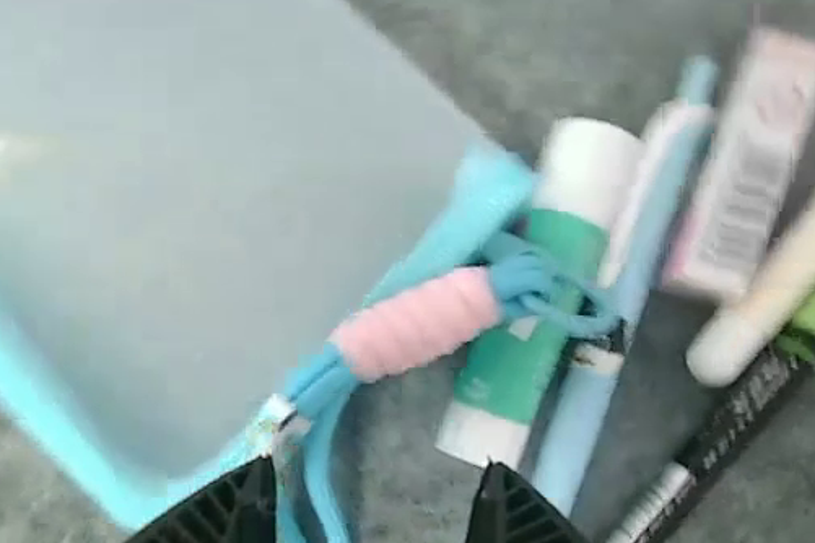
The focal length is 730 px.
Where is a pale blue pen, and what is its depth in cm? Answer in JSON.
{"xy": [679, 127], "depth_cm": 18.1}
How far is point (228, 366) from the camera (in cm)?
19.7
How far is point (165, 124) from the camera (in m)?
0.205
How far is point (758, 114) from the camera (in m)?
0.170
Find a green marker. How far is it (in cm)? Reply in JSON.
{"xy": [589, 156], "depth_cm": 17.3}
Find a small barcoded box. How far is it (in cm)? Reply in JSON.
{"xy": [773, 98], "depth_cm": 17.0}
